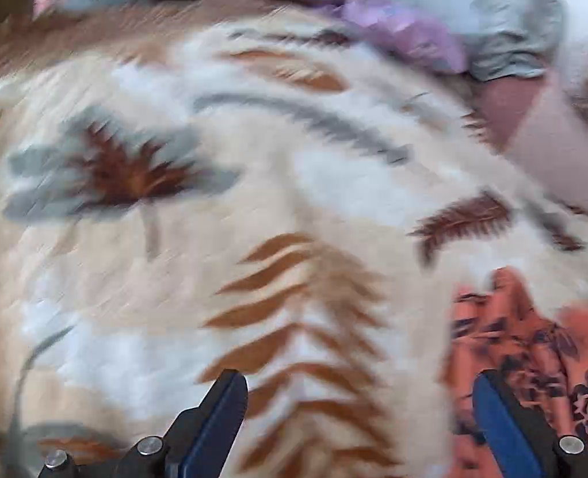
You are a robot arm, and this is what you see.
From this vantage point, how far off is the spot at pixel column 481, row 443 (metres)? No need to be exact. Looks like 0.15 metres.
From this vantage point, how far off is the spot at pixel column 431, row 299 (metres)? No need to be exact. Looks like 0.23 metres.
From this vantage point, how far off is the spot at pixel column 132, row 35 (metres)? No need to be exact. Looks like 0.36 metres.
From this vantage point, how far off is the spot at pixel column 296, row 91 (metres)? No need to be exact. Looks like 0.36 metres.
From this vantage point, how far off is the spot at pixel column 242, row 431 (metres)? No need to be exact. Looks like 0.13 metres.
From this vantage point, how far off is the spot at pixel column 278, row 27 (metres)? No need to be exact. Looks like 0.51 metres.
